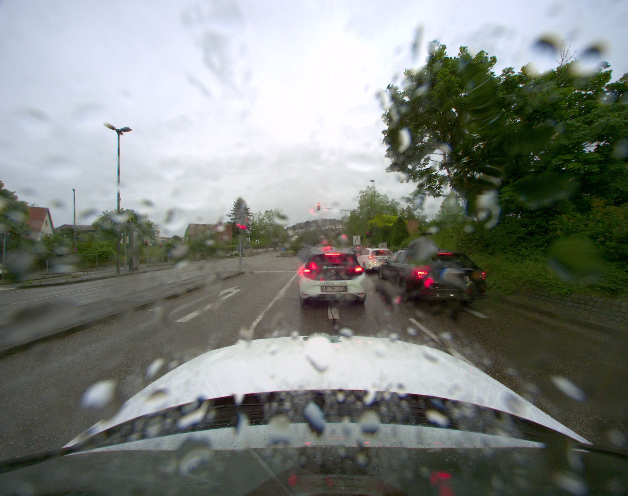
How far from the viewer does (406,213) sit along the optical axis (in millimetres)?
77025

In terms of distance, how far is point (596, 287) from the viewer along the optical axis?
5.64m

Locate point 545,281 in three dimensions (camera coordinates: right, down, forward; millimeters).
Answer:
(6029, 905, 6253)

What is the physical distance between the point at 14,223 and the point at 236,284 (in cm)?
3432

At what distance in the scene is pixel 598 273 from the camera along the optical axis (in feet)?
18.9

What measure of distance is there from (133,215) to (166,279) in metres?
75.7

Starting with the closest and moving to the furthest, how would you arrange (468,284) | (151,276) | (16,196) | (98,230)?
(468,284) → (151,276) → (16,196) → (98,230)

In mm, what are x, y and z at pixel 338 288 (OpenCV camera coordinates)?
(493, 1018, 5817)

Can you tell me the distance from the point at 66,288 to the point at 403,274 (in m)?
14.5

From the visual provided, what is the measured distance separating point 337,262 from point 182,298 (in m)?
5.11

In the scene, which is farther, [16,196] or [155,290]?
[16,196]

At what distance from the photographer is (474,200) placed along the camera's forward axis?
38.6 ft

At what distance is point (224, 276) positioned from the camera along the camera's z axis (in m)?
11.7

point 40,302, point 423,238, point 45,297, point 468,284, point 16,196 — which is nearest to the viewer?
point 468,284

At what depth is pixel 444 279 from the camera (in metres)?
5.45

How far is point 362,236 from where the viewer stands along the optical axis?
42129 mm

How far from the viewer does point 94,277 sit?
1371 centimetres

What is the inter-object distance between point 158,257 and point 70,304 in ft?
114

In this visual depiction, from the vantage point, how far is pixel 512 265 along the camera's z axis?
7.48 metres

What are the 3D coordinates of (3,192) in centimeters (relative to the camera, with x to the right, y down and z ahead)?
(-3640, -618, 2720)

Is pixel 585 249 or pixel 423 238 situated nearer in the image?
pixel 585 249

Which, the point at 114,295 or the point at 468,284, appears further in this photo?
the point at 114,295

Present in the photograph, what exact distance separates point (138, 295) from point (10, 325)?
8.83 ft
